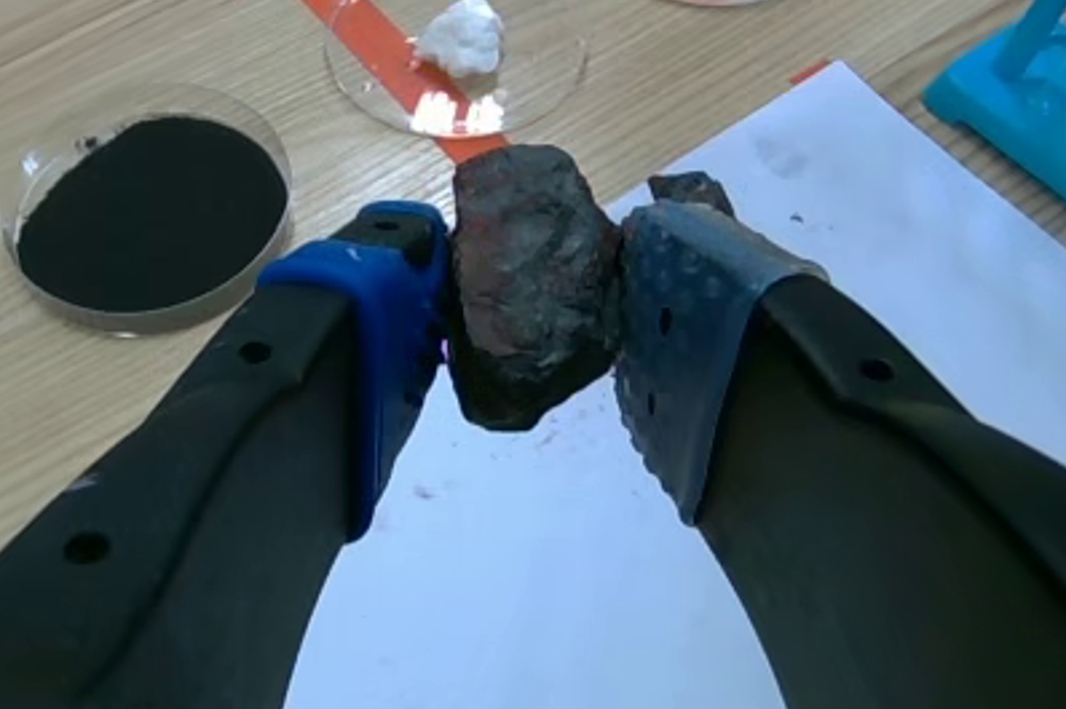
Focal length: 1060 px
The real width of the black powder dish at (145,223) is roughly nine centimetres.
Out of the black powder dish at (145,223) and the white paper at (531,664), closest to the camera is the white paper.
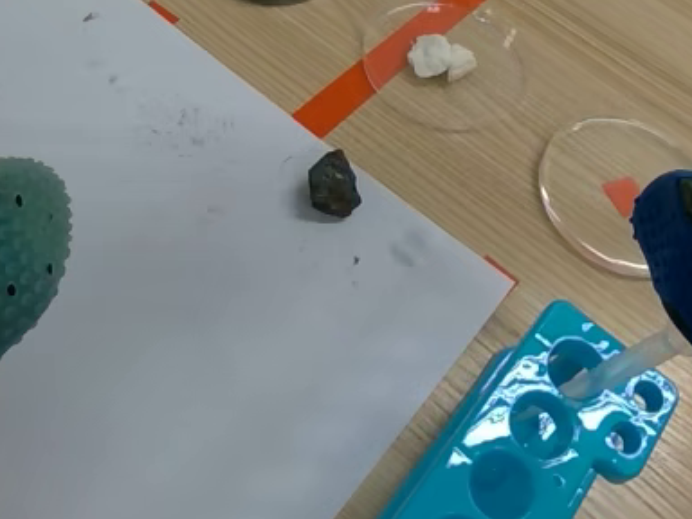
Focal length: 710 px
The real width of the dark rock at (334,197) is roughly two centimetres.
